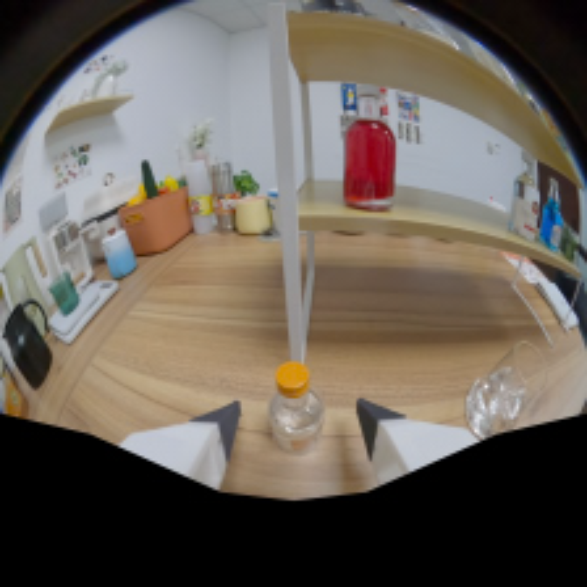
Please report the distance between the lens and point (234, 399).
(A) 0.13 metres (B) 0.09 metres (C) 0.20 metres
C
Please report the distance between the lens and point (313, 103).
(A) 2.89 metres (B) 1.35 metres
B
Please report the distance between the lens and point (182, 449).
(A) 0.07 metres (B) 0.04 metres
A
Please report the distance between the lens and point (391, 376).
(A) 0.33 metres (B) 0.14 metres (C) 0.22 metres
C
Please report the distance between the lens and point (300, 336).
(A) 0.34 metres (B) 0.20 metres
B
